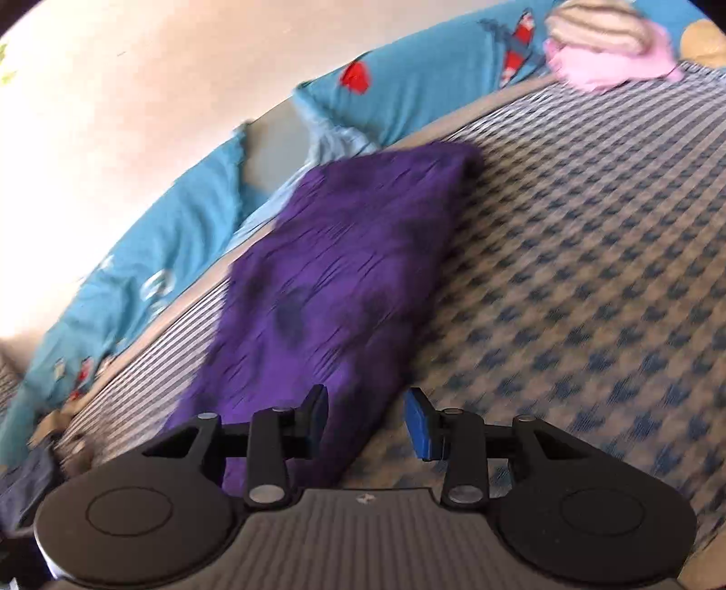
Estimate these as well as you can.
lens-to-spot at (396, 139) distance: 0.464 meters
the spot at (90, 276) depth: 0.490 meters
the spot at (90, 276) to the spot at (316, 98) straight line: 0.523 meters
camera range to the spot at (466, 36): 0.405 meters
the spot at (173, 161) vs the spot at (279, 270) farther: The spot at (173, 161)
depth at the spot at (282, 260): 0.310 meters
